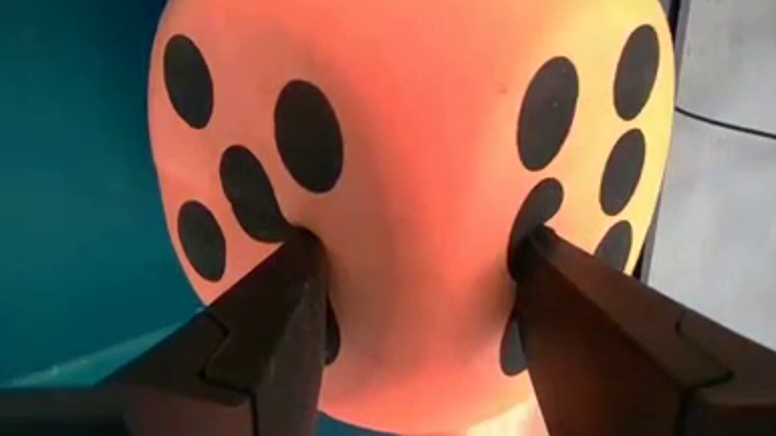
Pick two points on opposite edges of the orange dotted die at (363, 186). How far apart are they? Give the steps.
Physical size: about 9.6 cm
Endpoints: (162, 186), (658, 186)
Size in pixels = 658 - 162 = 496 px
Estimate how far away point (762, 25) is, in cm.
165.8
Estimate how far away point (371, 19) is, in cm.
8.8
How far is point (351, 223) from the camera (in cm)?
9.2
